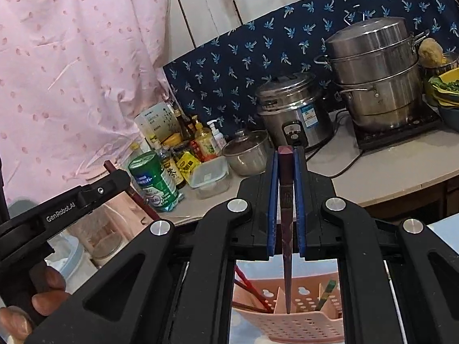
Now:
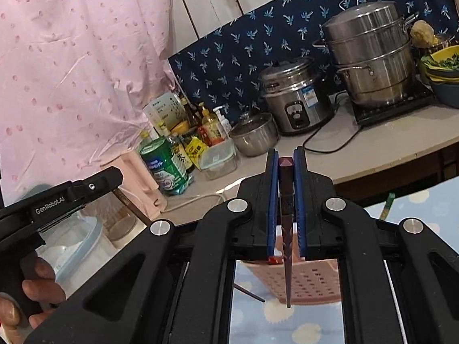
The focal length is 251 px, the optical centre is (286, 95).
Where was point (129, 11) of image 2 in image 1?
[124, 16]
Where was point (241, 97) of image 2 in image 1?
[237, 111]
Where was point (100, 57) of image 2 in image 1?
[91, 64]
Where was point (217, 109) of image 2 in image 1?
[211, 123]
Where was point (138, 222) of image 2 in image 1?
[124, 241]
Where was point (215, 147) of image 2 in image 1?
[207, 164]
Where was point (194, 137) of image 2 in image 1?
[185, 152]
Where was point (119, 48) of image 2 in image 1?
[111, 54]
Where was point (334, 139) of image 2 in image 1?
[333, 164]
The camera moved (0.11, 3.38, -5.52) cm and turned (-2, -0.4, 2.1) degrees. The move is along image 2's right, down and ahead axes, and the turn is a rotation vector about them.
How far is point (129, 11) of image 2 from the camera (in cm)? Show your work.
In image 1: (124, 16)
Lens distortion: too large to triangulate
Depth: about 94.0 cm
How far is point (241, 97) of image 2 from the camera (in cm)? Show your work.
In image 1: (237, 111)
Lens distortion: small
Corrected for the turn = (237, 111) rotated by (2, 0.4, -2.1) degrees = (239, 104)
Shift in y = 104 - 97 = 7 px, too small to triangulate
Depth: about 128.6 cm
